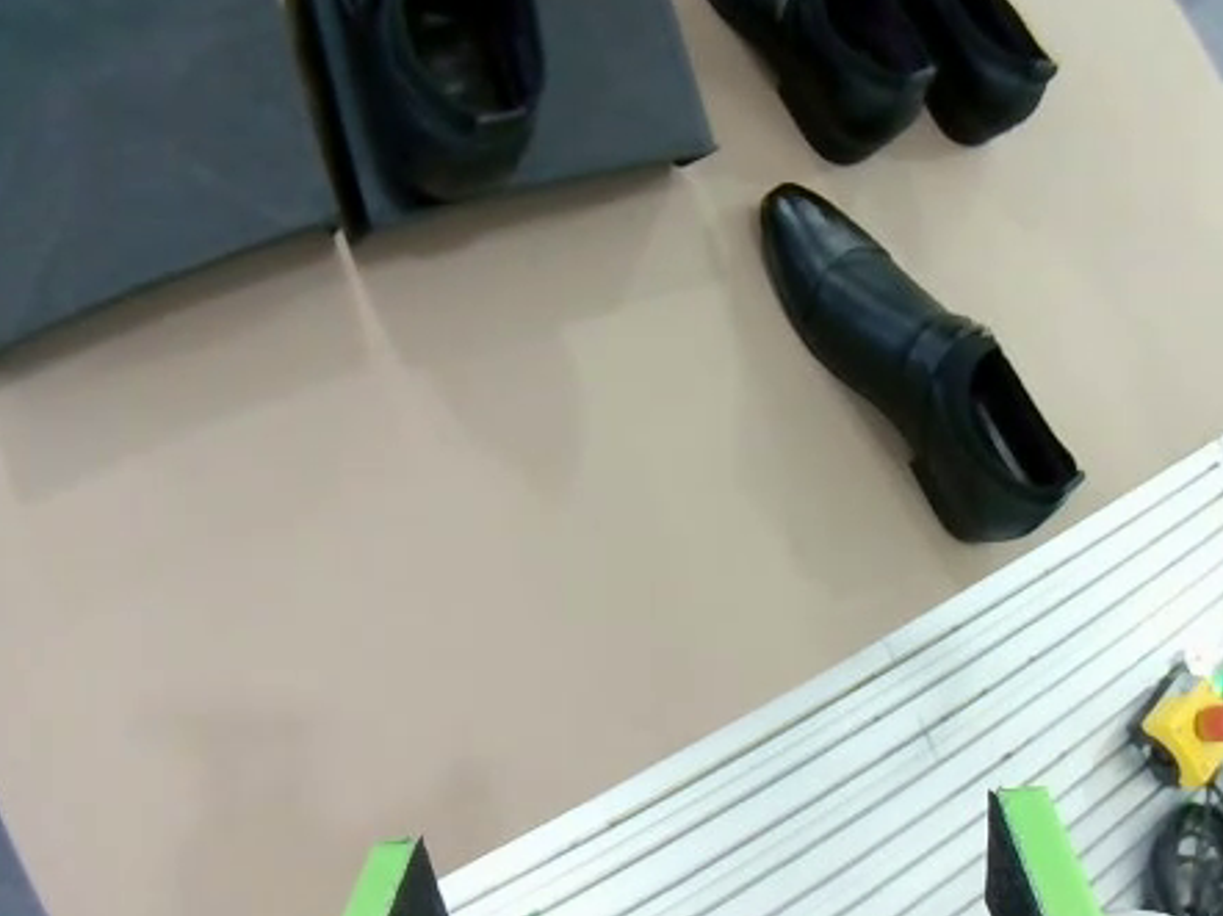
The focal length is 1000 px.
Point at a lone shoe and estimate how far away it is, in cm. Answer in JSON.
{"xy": [917, 358], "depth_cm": 58.0}
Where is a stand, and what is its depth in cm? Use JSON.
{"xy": [100, 106], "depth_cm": 41.6}
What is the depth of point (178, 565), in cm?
48.6
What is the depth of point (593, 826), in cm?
68.7
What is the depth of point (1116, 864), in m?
0.847
